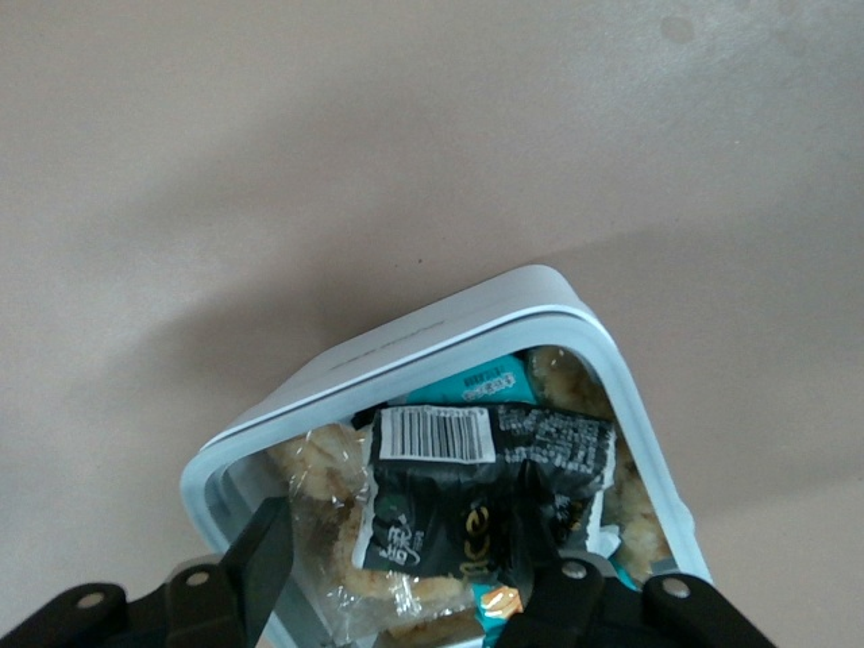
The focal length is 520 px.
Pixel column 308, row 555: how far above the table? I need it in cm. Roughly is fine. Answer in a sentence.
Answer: It's 10 centimetres up.
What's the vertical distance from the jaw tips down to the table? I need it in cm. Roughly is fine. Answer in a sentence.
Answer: I'd estimate 12 centimetres.
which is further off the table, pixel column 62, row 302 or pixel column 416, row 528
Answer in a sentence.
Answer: Pixel column 416, row 528 is higher.
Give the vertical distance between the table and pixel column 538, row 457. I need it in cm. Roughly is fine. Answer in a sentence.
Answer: Its height is 12 centimetres.
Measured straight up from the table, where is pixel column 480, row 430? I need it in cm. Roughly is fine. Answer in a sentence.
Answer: Its height is 11 centimetres.
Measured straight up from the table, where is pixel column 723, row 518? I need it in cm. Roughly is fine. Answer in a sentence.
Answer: Its height is 0 centimetres.
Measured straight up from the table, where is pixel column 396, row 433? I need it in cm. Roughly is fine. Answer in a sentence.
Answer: Its height is 12 centimetres.
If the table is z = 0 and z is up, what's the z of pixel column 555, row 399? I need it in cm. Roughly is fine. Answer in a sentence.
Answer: It's 10 centimetres up.
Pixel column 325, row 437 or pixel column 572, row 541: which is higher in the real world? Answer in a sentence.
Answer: It's pixel column 572, row 541.
